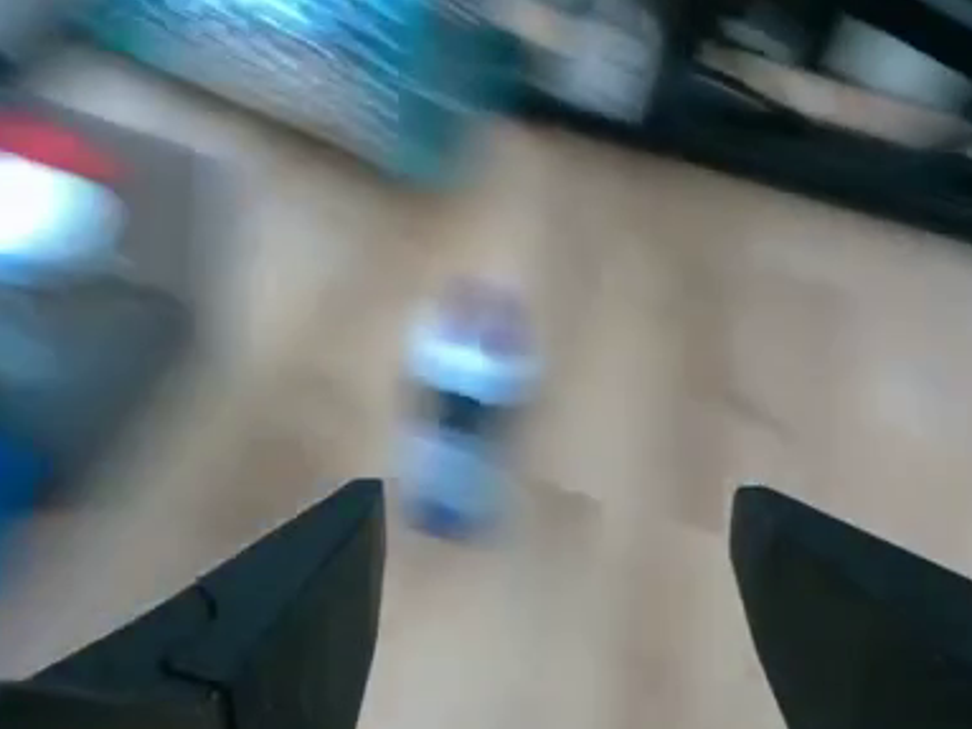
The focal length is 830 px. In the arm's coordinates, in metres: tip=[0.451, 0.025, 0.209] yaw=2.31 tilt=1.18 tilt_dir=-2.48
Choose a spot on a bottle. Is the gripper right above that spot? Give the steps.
Bottle: pixel (470, 361)
Where the gripper would land: below the image
Gap right in the image ~ 0.001 m
Gap up in the image ~ 0.125 m
Image right, in the arm's axes = (cos(yaw), sin(yaw)) = (cos(2.31), sin(2.31)) = (-0.674, 0.739)
Image up, in the arm's axes = (-sin(yaw), cos(yaw)) = (-0.739, -0.674)
Move = gap right * image right + gap up * image up = 0.001 * (-0.674, 0.739) + 0.125 * (-0.739, -0.674) = (-0.093, -0.084) m
New position = tip + move = (0.451, 0.025) + (-0.093, -0.084) = (0.358, -0.059) m
Length of the move = sqrt((-0.093)**2 + (-0.084)**2) = 0.125 m
Lined up (within 0.02 m)? 0.125 >= 0.02, so no
